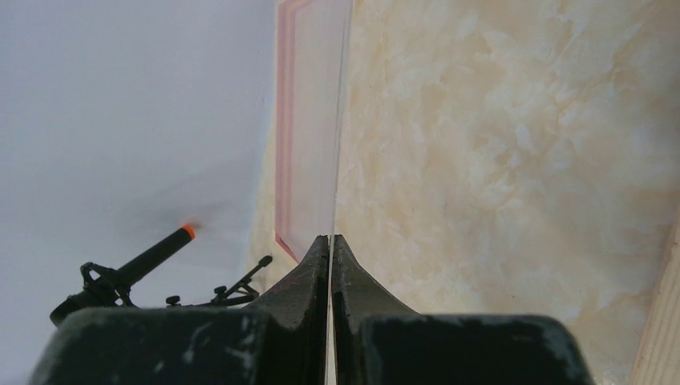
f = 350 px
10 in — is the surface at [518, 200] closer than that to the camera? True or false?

True

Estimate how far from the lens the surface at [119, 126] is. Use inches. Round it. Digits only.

20

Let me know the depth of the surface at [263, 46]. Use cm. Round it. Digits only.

50

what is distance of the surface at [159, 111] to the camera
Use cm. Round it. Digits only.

50

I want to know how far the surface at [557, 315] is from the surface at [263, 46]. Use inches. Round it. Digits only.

19

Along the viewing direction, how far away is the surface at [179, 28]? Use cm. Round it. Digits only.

44

